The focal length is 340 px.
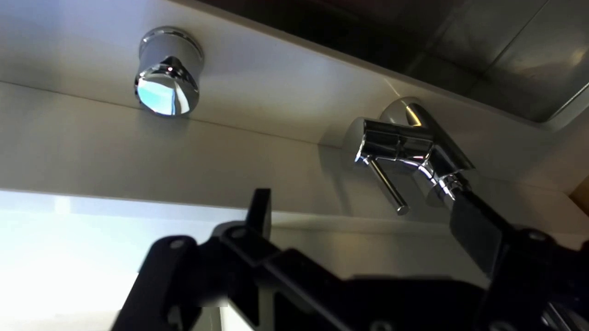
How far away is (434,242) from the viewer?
37.8 centimetres

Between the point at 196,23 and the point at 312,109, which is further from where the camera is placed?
the point at 312,109

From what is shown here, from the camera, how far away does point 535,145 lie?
50.0cm

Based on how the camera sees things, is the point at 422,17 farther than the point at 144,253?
Yes

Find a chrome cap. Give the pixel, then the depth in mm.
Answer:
(169, 73), 216 mm

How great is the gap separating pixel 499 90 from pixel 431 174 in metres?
0.382

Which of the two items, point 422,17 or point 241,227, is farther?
point 422,17

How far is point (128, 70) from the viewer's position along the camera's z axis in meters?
0.262

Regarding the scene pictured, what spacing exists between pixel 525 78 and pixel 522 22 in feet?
0.295

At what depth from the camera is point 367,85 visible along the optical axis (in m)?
0.332

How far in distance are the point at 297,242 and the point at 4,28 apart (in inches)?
10.23

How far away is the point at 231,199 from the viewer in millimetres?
262

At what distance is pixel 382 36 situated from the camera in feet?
1.643

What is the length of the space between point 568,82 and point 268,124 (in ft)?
1.478

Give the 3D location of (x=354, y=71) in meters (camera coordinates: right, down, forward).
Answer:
(0.053, -0.090, 0.316)

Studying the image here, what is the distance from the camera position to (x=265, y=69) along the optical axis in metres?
0.291

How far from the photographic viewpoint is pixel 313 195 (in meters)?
0.307

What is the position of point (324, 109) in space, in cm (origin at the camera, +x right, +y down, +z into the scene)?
(2.8, -5.8, 33.9)
